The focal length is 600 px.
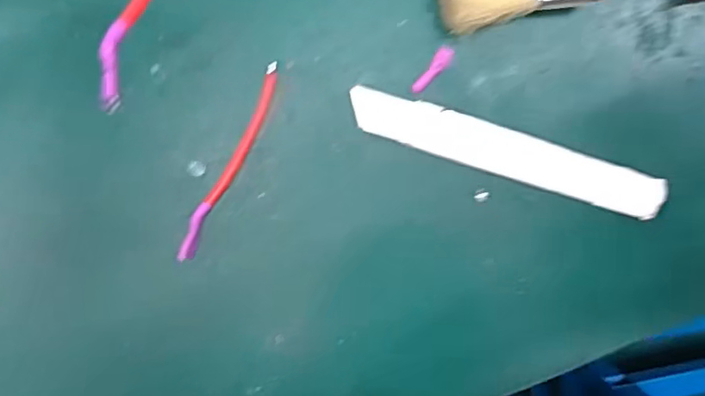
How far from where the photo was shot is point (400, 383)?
29.3 centimetres

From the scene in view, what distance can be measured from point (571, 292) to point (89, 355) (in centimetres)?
23.3

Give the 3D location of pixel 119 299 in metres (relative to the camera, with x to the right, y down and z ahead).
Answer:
(-0.107, 0.047, 0.290)

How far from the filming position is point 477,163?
286mm

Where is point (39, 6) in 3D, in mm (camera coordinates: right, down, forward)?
(-138, -85, 278)

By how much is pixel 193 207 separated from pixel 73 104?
71 mm

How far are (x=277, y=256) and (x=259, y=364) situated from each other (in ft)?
0.172

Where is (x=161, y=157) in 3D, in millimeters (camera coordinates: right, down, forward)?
(-87, -19, 286)

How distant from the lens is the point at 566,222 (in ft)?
0.950

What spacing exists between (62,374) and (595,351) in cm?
25.6

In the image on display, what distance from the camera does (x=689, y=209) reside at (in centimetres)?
28.9

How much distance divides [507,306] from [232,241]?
0.137 metres

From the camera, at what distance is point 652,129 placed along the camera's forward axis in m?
0.289

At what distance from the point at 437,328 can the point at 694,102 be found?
0.172 metres

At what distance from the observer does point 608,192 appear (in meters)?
0.286

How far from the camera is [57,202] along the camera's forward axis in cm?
28.8

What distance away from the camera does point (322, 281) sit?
0.293 metres

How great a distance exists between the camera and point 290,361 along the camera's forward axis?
11.59 inches
